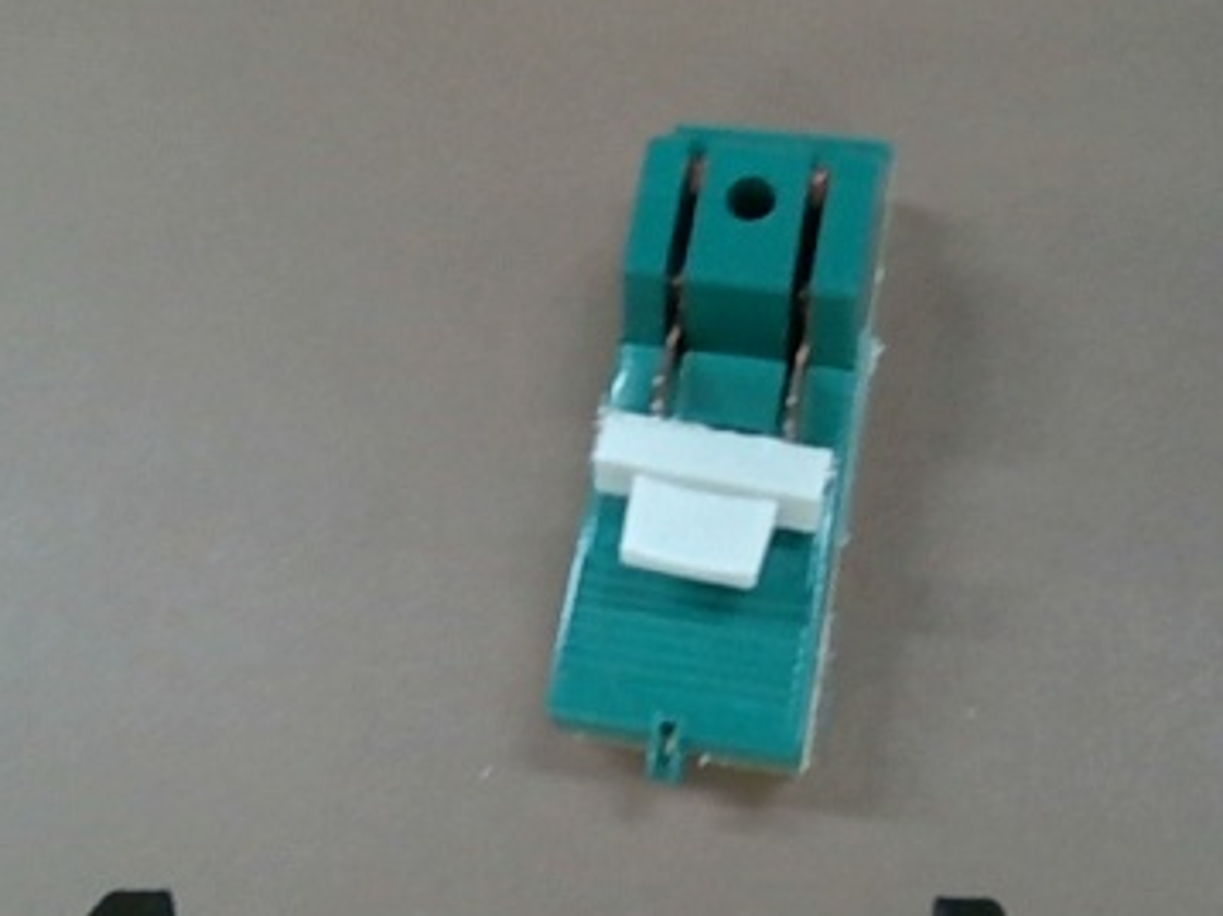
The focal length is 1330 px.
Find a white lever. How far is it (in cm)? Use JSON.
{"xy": [708, 497], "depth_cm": 21.3}
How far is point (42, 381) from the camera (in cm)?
28.8
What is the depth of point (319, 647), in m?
0.260
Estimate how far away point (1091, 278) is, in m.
0.263
